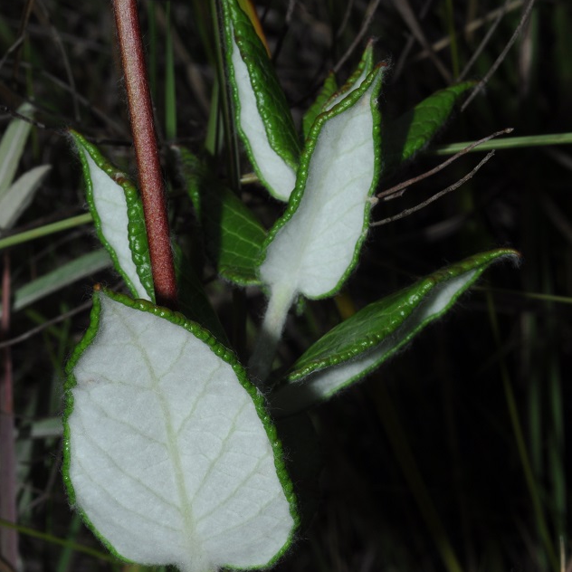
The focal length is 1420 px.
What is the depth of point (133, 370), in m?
0.23
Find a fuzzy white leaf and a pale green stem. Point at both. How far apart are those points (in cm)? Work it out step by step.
Fuzzy white leaf: at (172, 445), depth ≈ 24.3 cm
Pale green stem: at (271, 331), depth ≈ 27.2 cm
Offset in the image plane ≈ 2.7 cm
Depth offset = 27.2 - 24.3 = 2.9 cm
Total distance = √(offset in the image plane² + depth offset²) = √(2.7² + 2.9²) = 4.0 cm
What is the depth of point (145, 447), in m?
0.24
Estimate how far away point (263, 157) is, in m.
0.28
